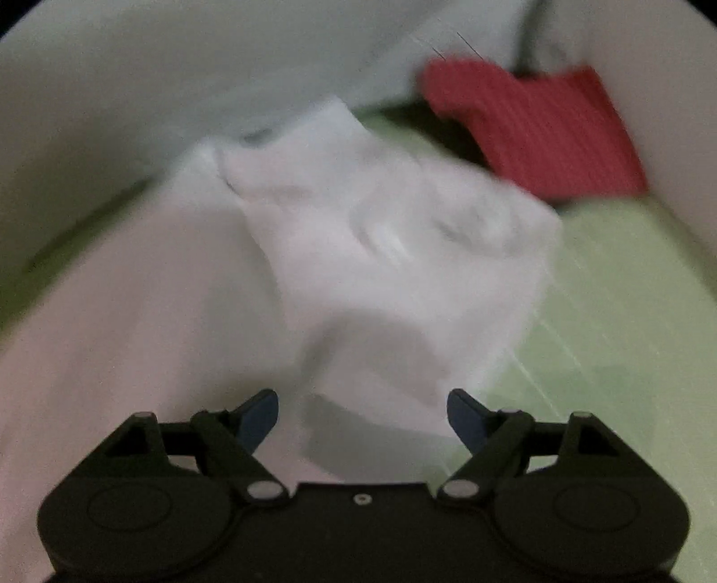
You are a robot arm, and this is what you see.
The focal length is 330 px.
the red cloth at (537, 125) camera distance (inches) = 10
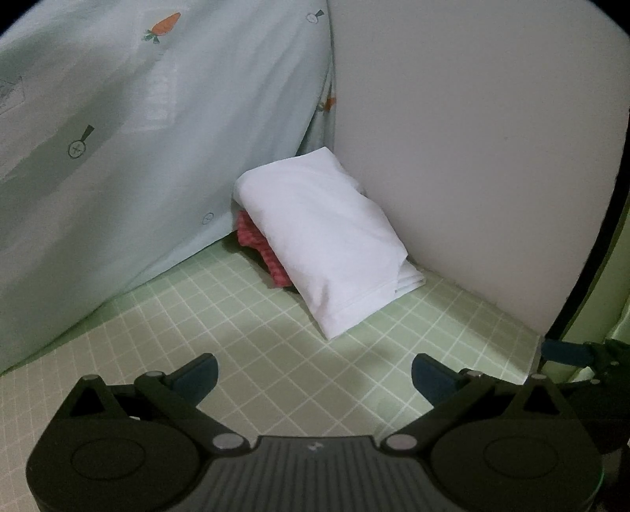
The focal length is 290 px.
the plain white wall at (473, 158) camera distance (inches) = 15
